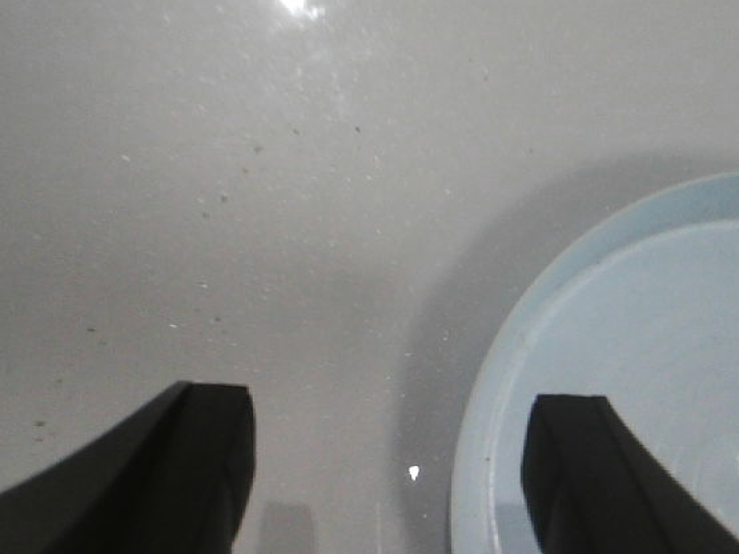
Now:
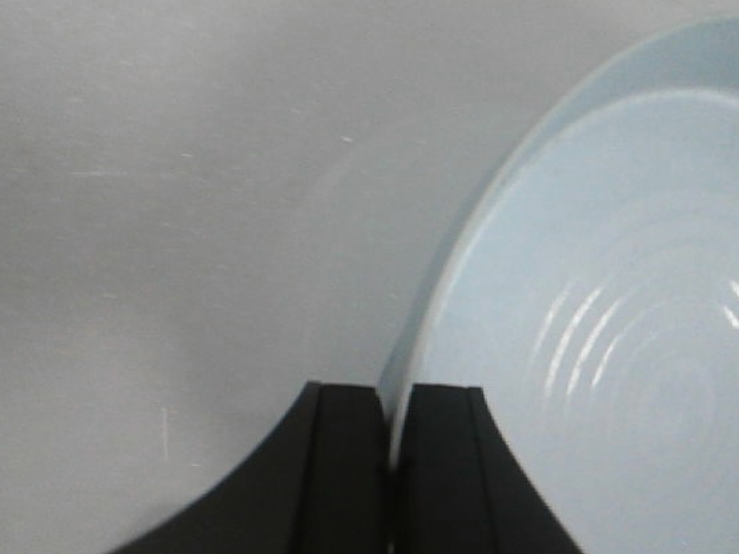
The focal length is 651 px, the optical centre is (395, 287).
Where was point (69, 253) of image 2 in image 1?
[573, 234]
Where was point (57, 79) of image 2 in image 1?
[579, 101]
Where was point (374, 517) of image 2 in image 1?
on the gripper
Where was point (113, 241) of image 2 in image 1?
[605, 228]
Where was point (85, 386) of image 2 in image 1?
[573, 345]
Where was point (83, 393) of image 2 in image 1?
[571, 350]
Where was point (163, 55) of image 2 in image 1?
[655, 84]
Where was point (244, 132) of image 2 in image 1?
[713, 146]
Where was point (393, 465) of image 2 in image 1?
on the gripper
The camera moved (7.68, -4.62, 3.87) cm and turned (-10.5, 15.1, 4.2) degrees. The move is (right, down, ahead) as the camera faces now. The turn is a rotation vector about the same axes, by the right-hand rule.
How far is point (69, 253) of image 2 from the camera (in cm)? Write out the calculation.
Same point in image 1: (573, 234)
Lens distortion: small
With the camera's turn undone = (573, 234) rotated by (10.5, -15.1, -4.2) degrees = (391, 107)
Disparity in x = 391 - 69 = 322 px
Pixels from centre = 391 - 395 = -4 px
Depth = (focal length * move right - pixels from centre * move ahead) / disparity = (651 * 7.68 - (-4) * 3.87) / 322 = (4999.68 - (-15.48)) / 322 = 5015.16 / 322 = 15.6 cm
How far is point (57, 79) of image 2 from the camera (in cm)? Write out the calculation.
Same point in image 1: (579, 101)
Lens distortion: small
With the camera's turn undone = (579, 101) rotated by (10.5, -15.1, -4.2) degrees = (390, -35)
Disparity in x = 390 - 57 = 333 px
Pixels from centre = 390 - 395 = -5 px
Depth = (focal length * move right - pixels from centre * move ahead) / disparity = (651 * 7.68 - (-5) * 3.87) / 333 = (4999.68 - (-19.35)) / 333 = 5019.03 / 333 = 15.1 cm
